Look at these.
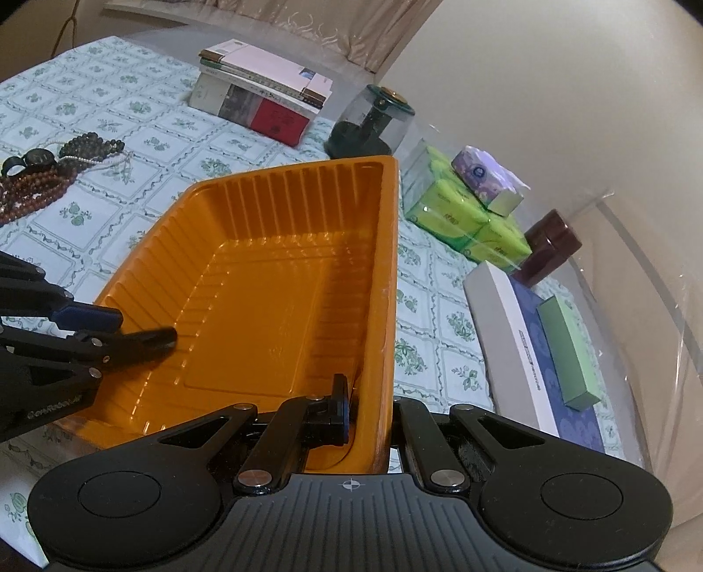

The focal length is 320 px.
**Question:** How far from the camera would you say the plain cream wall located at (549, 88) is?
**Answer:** 39.2 in

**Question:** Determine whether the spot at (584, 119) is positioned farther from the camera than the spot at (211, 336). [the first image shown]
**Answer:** Yep

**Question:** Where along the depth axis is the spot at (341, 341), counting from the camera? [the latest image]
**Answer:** 7.5 in

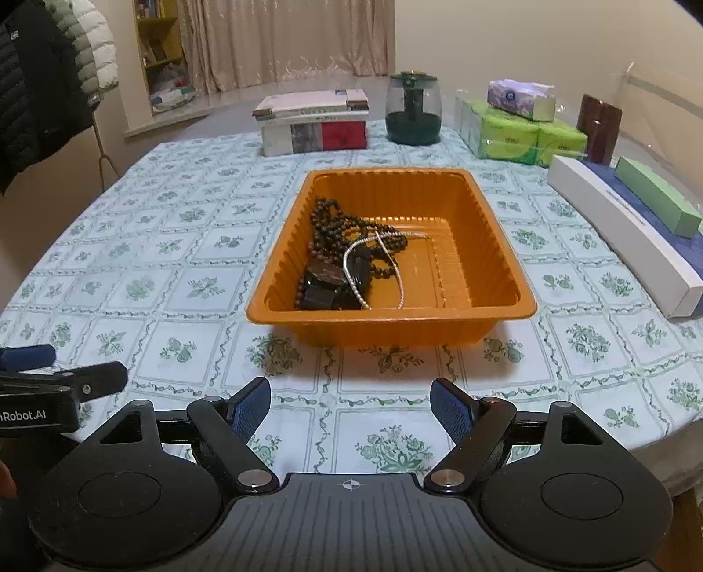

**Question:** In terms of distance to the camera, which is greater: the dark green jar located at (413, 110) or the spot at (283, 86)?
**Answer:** The spot at (283, 86)

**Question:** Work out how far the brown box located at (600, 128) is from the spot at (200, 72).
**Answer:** 90.5 in

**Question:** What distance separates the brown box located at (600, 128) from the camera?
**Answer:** 19.8 in

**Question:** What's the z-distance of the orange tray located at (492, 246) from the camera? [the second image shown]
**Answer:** 10.6 in

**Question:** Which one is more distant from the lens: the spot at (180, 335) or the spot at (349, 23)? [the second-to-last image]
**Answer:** The spot at (349, 23)

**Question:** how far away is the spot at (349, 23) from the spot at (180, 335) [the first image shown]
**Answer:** 81.2 in

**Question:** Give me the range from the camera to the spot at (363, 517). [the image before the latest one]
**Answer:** 1.8 in

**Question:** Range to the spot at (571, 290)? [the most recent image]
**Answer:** 11.9 in

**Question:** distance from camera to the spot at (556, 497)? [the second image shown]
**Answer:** 1.7 in

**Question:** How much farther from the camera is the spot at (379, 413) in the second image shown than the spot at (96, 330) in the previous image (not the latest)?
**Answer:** 3.0 in

